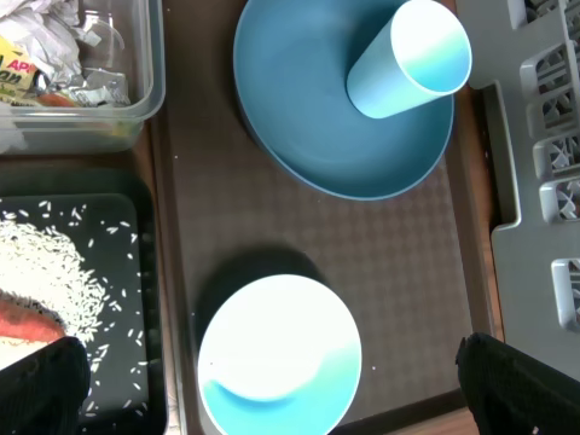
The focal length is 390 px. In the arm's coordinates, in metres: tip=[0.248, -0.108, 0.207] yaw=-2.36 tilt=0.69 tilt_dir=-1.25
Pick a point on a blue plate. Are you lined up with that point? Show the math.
Blue plate: at (361, 157)
Spot straight below the gripper: (168, 303)
Gap right in the image ≈ 0.166 m
Gap up in the image ≈ 0.129 m
Image right, in the arm's axes = (cos(yaw), sin(yaw)) = (cos(-2.36), sin(-2.36)) = (-0.710, -0.704)
Image up, in the arm's axes = (-sin(yaw), cos(yaw)) = (0.704, -0.710)
Move = gap right × image right + gap up × image up = 0.166 × (-0.710, -0.704) + 0.129 × (0.704, -0.710) = (-0.027, -0.208) m
Target = tip + move = (0.248, -0.108) + (-0.027, -0.208) = (0.221, -0.316) m
Length of the move = √((-0.027)² + (-0.208)²) = 0.210 m
Lined up (within 0.02 m)? 0.210 ≥ 0.02, so no
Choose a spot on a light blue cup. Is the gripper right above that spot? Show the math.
Light blue cup: at (434, 68)
Spot straight below the gripper: (168, 303)
Gap right in the image ≈ 0.200 m
Gap up in the image ≈ 0.193 m
Image right, in the arm's axes = (cos(yaw), sin(yaw)) = (cos(-2.36), sin(-2.36)) = (-0.710, -0.704)
Image up, in the arm's axes = (-sin(yaw), cos(yaw)) = (0.704, -0.710)
Move = gap right × image right + gap up × image up = 0.200 × (-0.710, -0.704) + 0.193 × (0.704, -0.710) = (-0.006, -0.278) m
Target = tip + move = (0.248, -0.108) + (-0.006, -0.278) = (0.242, -0.386) m
Length of the move = √((-0.006)² + (-0.278)²) = 0.278 m
Lined up (within 0.02 m)? 0.278 ≥ 0.02, so no
